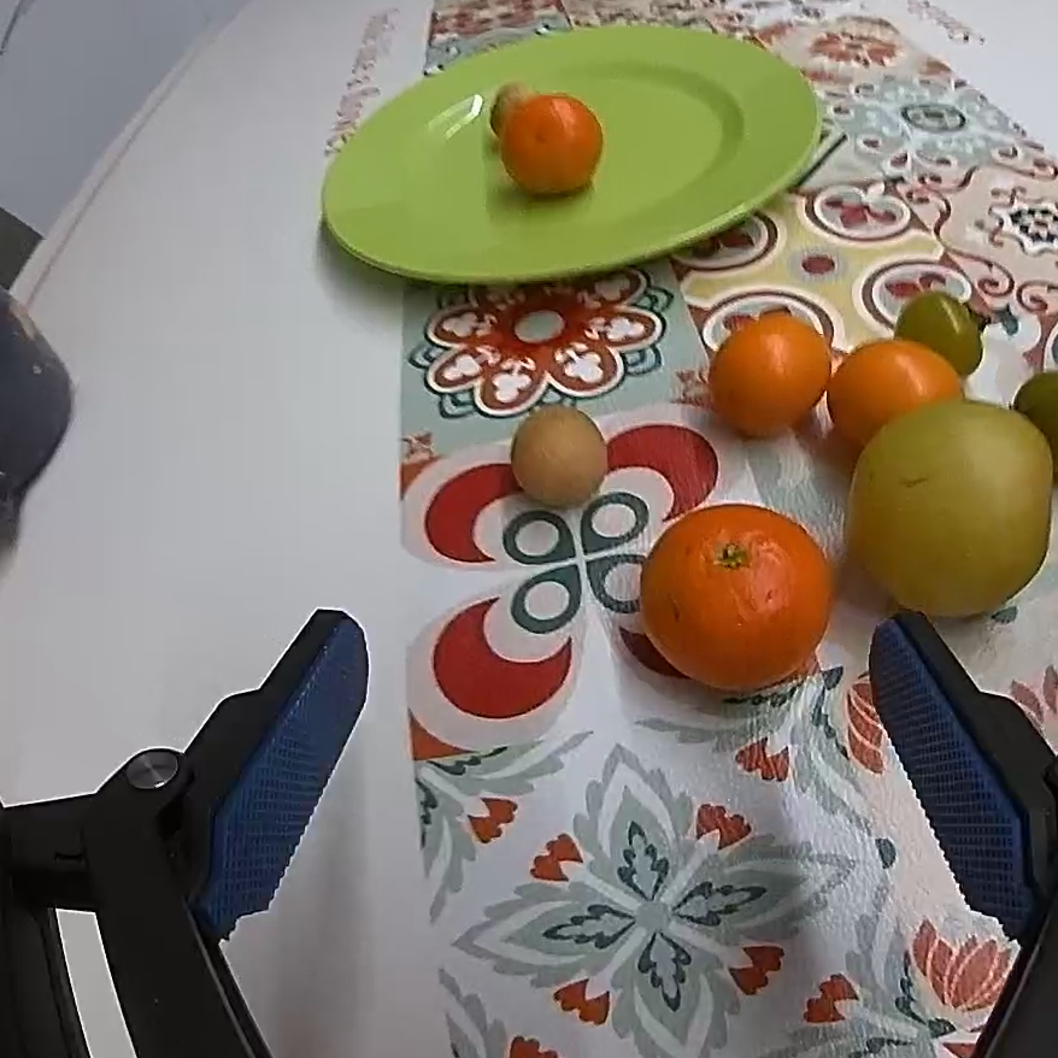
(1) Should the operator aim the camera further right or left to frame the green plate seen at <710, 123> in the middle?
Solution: Right.
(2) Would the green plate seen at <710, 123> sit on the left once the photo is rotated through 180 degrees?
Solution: Yes.
